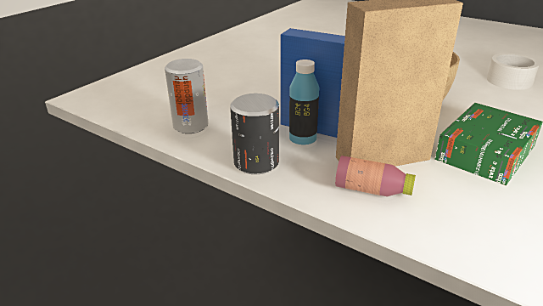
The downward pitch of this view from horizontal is 32 deg.
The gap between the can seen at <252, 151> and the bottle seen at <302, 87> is 5.3 cm.
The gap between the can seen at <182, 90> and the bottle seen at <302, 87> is 15.5 cm.
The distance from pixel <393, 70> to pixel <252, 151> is 23.6 cm.
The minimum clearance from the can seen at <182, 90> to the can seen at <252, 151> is 11.0 cm.
